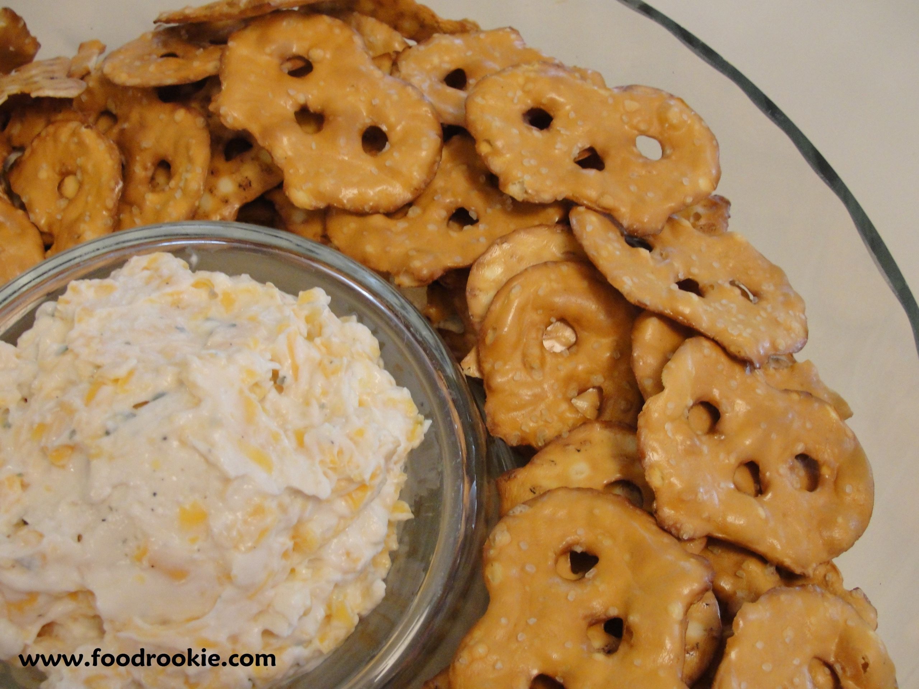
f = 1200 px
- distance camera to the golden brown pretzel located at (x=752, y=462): 229 mm
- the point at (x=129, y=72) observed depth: 247 mm
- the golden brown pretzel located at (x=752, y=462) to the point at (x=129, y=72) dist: 148 mm
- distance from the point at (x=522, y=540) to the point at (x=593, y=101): 91 mm
